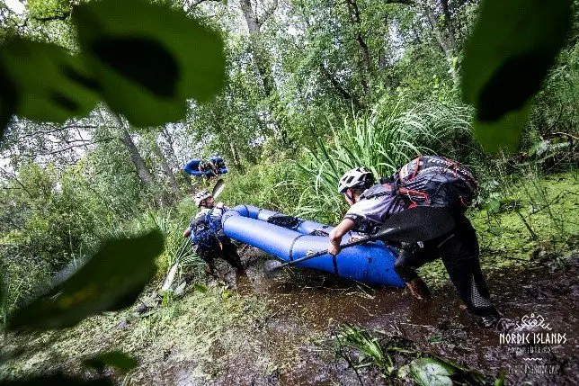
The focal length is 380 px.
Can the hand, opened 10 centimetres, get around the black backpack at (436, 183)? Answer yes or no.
No.
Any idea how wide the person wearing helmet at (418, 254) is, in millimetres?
538 millimetres.
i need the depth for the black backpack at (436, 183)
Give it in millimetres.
2244 millimetres.
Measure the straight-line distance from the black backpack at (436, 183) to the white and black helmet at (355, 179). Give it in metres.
0.689 metres.
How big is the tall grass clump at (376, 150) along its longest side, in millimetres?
1729 millimetres.
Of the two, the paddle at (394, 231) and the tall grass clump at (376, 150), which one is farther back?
The tall grass clump.
